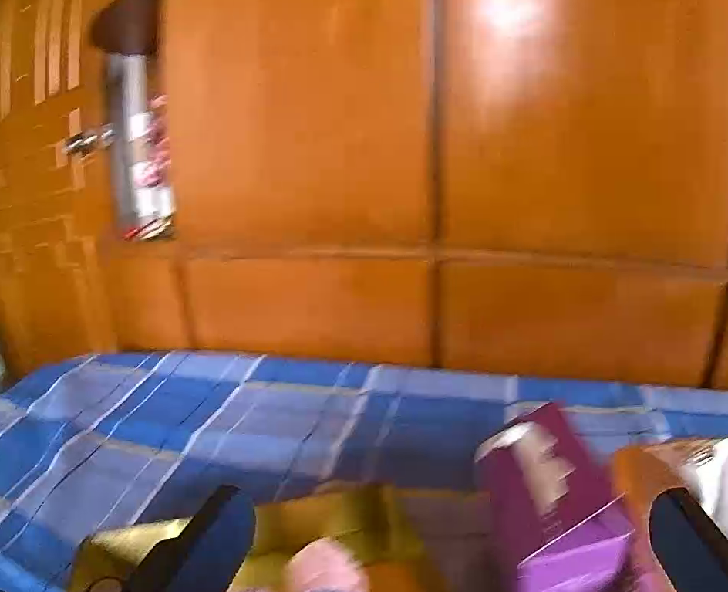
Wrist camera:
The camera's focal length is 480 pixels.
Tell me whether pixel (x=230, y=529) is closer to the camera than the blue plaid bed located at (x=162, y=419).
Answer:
yes
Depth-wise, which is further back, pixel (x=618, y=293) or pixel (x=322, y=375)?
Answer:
Pixel (x=322, y=375) is the more distant one.
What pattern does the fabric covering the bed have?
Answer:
A plaid check pattern
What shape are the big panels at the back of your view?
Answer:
Rectangular
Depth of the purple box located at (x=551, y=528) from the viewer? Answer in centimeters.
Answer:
That's 19.5 cm.
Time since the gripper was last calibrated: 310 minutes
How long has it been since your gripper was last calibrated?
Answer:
310 minutes
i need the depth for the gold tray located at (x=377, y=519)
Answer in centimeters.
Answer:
I'd estimate 36.1 cm.
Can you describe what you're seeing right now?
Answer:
I see several items, including a purple box and a gold-coloured container, on a blue bedspread in front of shiny orange-brown wooden panels.
